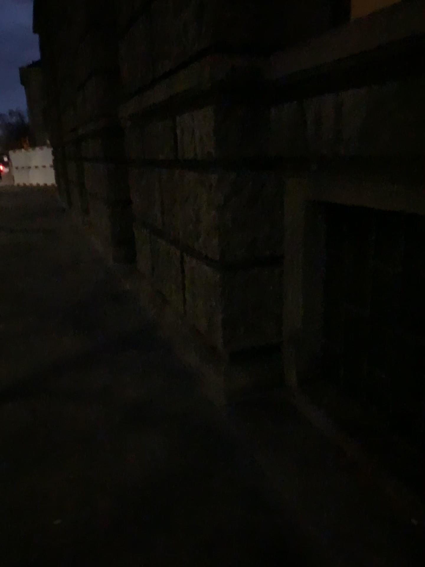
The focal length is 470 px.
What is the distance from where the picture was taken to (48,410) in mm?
2625

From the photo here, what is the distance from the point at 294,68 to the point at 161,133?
1.40 metres

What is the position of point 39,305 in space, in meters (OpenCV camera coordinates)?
(-1.60, 0.26, 4.41)

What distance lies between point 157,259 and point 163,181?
0.72 metres

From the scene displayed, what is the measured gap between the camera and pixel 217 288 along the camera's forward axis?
96.3 inches

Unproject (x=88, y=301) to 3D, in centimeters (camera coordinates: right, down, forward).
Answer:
(-116, 23, 447)

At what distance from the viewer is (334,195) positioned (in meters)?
2.05

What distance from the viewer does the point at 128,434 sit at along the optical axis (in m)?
2.36

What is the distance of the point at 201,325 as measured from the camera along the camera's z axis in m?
2.94

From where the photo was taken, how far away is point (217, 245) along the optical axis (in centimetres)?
238

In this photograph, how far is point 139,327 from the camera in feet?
12.3

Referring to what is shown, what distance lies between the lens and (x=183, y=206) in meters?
2.86

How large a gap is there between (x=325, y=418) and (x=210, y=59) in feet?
5.96

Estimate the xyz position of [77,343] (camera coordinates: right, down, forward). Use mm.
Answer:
(-997, 491, 3516)

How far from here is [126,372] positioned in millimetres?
3025
